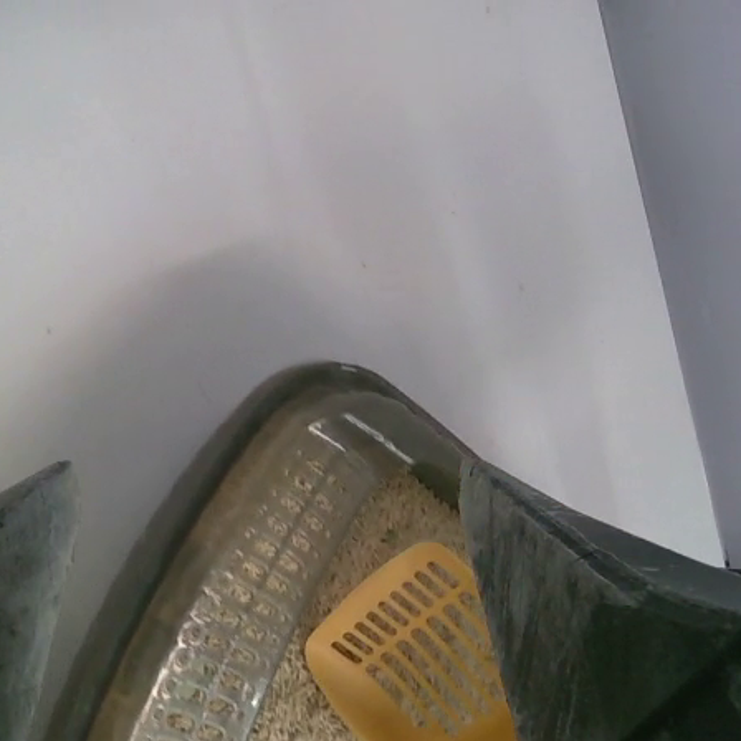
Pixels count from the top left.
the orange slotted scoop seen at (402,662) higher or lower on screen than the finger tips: Lower.
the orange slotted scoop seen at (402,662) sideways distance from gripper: 6.6 cm right.
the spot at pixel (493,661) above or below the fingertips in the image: Below.
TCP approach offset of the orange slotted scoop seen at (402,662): 2.3 cm.
